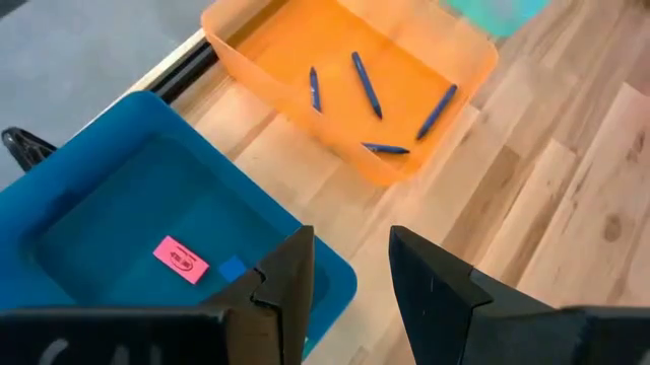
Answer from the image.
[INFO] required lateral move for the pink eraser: Left
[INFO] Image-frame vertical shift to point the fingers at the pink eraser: Down
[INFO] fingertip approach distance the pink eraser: 162 millimeters
